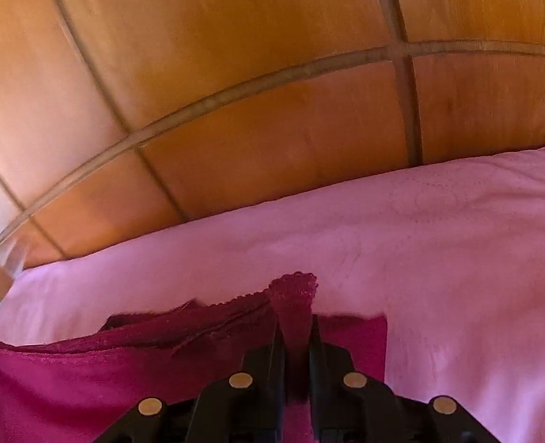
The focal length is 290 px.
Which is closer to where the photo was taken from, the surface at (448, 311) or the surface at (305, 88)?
Of the two, the surface at (448, 311) and the surface at (305, 88), the one nearest the camera is the surface at (448, 311).

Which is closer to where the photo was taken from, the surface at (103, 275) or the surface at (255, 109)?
Of the two, the surface at (103, 275) and the surface at (255, 109), the one nearest the camera is the surface at (255, 109).

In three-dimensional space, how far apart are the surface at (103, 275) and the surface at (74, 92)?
The surface at (74, 92) lies at a distance from the surface at (103, 275) of about 0.305m.

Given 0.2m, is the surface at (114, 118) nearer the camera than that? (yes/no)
No

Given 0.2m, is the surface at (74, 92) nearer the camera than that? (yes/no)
No

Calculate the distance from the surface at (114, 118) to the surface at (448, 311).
The actual distance between the surface at (114, 118) and the surface at (448, 311) is close to 0.464m.

